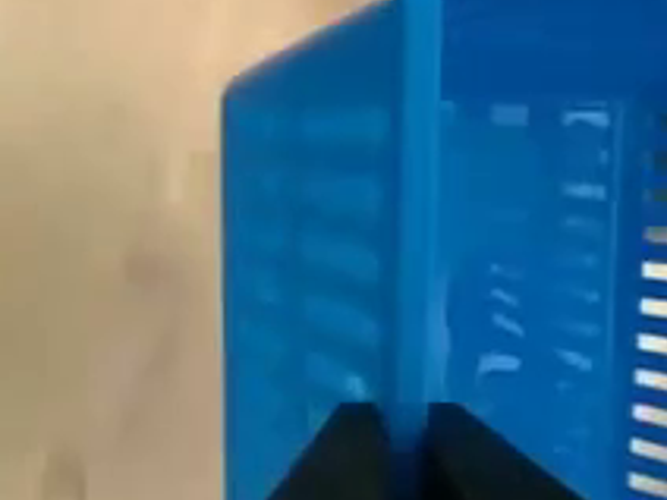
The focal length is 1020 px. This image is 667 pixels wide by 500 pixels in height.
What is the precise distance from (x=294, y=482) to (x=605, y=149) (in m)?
0.131

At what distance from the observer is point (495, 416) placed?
18.6cm

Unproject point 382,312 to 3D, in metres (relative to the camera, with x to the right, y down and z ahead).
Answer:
(0.005, 0.006, 0.099)

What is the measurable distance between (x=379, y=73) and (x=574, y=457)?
0.112m

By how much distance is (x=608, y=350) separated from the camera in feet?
0.641

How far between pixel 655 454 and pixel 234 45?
13.2cm

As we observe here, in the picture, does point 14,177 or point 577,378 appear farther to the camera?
point 14,177

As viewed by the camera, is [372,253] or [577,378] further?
[577,378]

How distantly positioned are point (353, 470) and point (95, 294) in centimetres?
15.2

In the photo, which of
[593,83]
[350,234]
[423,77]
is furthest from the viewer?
[593,83]

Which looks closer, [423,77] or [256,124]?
[423,77]

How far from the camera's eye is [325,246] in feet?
0.412

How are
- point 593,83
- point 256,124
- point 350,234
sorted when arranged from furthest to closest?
point 593,83 > point 256,124 > point 350,234

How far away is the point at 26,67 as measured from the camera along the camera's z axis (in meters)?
0.217

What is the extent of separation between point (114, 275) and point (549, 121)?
0.101 m

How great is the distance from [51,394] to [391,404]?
0.472ft

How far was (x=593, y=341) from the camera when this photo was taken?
19.4 cm

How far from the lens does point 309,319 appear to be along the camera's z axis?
13.2 cm

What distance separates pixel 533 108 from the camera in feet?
0.624

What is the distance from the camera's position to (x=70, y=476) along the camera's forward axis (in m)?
0.225

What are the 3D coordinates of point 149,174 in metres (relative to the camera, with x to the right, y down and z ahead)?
(-0.043, -0.017, 0.233)

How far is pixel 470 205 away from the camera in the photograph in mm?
185

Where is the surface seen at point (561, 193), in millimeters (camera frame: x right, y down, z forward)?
(42, -10, 192)
